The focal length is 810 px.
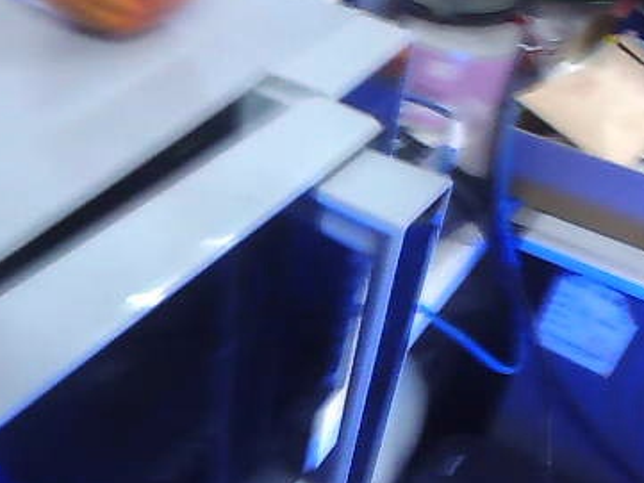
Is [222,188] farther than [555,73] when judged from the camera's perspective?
No

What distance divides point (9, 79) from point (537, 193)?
1.681 feet

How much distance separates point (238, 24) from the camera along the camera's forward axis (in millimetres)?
349

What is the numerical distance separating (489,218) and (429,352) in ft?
0.510

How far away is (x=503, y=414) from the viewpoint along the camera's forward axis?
80.3cm

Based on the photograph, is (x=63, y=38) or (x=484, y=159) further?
(x=484, y=159)

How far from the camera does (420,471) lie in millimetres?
781

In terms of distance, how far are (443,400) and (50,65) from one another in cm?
62.3

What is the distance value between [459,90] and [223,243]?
1.937 feet

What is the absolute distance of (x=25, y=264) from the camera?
0.229 metres

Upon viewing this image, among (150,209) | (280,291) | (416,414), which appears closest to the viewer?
(150,209)

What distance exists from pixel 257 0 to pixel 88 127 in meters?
0.129

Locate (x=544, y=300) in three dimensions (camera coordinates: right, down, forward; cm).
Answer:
(19.0, 5.1, 71.5)

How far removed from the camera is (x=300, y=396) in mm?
359

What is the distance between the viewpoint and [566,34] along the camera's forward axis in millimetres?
851

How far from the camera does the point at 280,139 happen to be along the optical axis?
28.6 cm

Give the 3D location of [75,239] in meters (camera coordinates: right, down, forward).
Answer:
(-0.072, -0.001, 0.232)

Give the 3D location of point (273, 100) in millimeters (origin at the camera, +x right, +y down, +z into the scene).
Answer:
(-18, -53, 308)

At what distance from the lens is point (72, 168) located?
0.254 m

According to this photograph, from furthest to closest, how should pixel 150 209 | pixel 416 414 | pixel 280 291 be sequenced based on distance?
pixel 416 414 > pixel 280 291 > pixel 150 209

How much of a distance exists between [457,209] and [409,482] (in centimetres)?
26.9

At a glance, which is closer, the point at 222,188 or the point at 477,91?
the point at 222,188

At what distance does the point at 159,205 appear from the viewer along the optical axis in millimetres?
246
